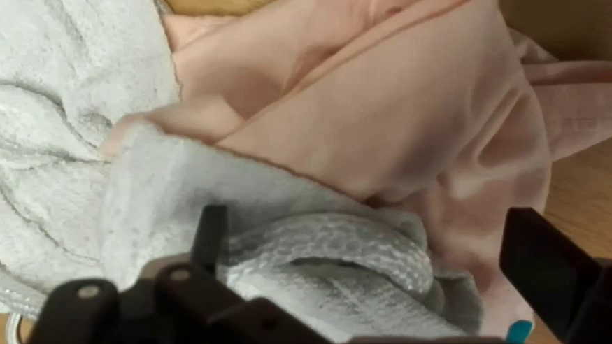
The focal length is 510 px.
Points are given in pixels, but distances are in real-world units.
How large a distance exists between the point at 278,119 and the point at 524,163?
3.77 inches

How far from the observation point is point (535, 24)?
198mm

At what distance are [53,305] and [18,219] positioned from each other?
18.2cm

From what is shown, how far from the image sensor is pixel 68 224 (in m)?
0.25

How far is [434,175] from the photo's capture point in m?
0.18

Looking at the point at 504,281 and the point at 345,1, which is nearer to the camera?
the point at 345,1

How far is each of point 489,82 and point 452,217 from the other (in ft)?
0.17

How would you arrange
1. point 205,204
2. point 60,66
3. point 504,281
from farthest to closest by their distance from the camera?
point 60,66
point 504,281
point 205,204

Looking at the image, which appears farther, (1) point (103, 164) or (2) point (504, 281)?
(1) point (103, 164)

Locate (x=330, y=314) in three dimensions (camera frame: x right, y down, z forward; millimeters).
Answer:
(7, 43, 157)

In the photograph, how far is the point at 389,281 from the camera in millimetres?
161

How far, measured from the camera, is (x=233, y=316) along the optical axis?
0.09 meters

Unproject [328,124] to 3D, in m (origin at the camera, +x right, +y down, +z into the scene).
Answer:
(0.007, -0.015, 0.161)

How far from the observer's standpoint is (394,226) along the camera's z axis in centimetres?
16.6

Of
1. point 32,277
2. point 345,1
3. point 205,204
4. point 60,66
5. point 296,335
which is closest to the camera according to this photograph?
point 296,335

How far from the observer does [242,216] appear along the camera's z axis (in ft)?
0.52

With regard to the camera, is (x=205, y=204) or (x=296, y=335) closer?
(x=296, y=335)

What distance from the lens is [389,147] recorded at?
165 millimetres

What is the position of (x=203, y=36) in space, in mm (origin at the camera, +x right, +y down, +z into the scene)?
(-43, -57, 211)

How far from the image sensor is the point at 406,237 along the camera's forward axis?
0.16 metres

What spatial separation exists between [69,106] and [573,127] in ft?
0.70

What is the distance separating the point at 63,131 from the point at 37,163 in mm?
23

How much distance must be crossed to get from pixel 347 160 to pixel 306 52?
0.05 metres
